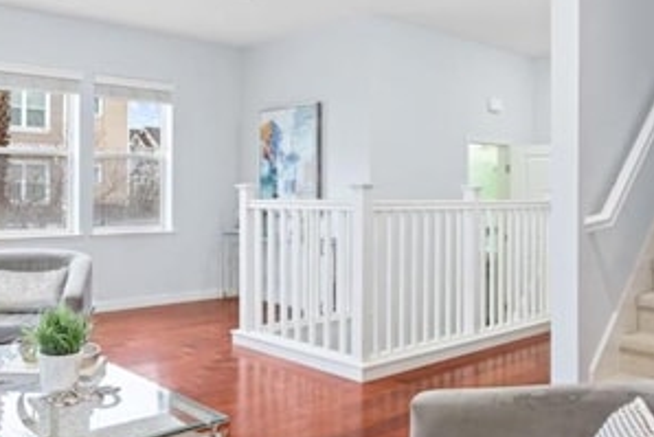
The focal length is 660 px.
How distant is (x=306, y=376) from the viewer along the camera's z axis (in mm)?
4045

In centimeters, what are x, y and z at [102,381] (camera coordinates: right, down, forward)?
(-80, 58, 226)

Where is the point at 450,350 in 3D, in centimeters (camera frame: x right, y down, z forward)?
(77, 86, 456)

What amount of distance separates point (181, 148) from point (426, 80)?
2.44 m

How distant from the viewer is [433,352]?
4438 mm

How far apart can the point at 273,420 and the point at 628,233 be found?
2.17 meters

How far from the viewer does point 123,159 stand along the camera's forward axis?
19.7ft

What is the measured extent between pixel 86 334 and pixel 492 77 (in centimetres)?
598

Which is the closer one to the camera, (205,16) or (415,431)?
(415,431)

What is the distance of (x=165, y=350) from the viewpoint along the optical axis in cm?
449

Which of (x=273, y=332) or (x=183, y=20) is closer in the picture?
(x=273, y=332)

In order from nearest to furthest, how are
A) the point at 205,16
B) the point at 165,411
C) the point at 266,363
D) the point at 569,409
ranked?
the point at 569,409, the point at 165,411, the point at 266,363, the point at 205,16

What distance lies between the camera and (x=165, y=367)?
4071mm

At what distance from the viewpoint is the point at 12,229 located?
5199mm

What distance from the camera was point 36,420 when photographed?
1862mm

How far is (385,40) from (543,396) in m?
4.68

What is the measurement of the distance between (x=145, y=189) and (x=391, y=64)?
2.57 meters

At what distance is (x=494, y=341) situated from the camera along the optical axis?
16.1 feet

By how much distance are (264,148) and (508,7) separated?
2520mm

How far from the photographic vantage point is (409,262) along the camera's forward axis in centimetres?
447

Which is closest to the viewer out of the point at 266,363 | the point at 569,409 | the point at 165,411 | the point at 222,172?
the point at 569,409

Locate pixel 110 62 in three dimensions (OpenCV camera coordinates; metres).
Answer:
(-1.97, -1.42, 5.69)

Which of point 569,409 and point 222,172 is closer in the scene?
point 569,409
